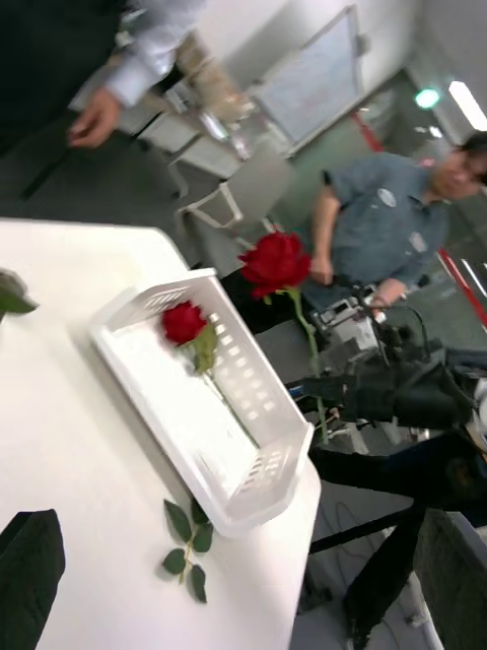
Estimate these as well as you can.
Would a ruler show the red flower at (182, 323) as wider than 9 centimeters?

no

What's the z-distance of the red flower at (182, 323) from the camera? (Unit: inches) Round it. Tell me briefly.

The depth of the red flower at (182, 323) is 27 inches.

